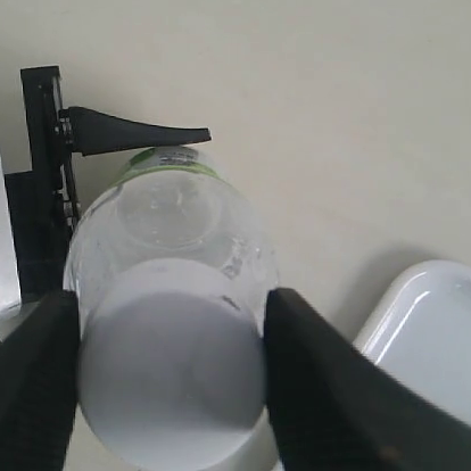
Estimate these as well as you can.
* **left or right from the fingertips to the white tray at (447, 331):** Right.
* **gap fingertips the bottle at (182, 388):** 0.029 m.
* **the white tray depth along approach from the jaw tips:** 0.150 m.
